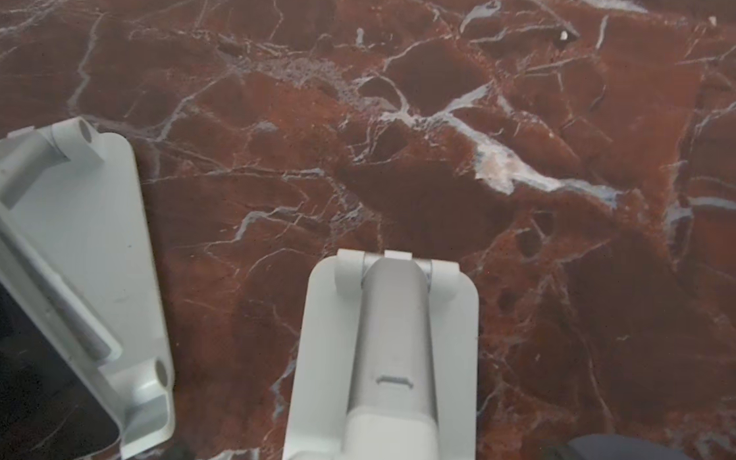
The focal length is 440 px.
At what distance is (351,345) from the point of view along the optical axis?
167mm

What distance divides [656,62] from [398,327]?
19.2 cm

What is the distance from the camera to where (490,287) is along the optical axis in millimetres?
184

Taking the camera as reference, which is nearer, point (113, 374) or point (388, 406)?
point (388, 406)

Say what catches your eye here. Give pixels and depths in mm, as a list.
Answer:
- empty white stand [390,343]: 125 mm

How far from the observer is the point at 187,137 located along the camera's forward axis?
0.200 m

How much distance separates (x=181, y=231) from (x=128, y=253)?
22 millimetres

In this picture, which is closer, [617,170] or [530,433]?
[530,433]

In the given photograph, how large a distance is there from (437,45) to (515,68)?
0.130 feet

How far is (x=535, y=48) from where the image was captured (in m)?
0.220

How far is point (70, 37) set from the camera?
0.214 m

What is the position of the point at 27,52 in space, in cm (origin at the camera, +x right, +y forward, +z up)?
(-16.6, 21.1, 8.1)

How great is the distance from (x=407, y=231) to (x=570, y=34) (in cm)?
13.2

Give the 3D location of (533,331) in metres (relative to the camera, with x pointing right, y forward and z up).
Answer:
(0.065, 0.179, -0.037)

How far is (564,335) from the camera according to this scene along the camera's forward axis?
0.179 metres

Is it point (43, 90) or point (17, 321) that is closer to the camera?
point (17, 321)

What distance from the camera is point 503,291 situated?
0.183 metres

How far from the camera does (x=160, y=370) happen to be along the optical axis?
6.10 inches
